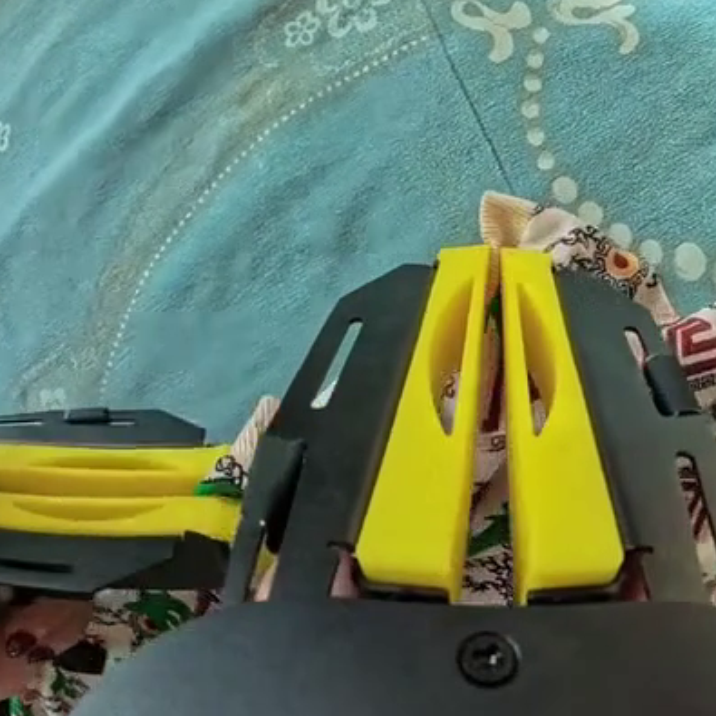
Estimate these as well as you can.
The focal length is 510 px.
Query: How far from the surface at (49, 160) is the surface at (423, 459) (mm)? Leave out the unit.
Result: 286
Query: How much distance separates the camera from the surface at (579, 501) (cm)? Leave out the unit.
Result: 6.6
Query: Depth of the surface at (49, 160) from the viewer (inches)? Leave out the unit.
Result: 10.0
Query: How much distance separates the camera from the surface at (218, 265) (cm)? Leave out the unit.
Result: 23.0
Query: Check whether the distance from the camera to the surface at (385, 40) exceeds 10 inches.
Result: no
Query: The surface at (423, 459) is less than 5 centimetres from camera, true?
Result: no
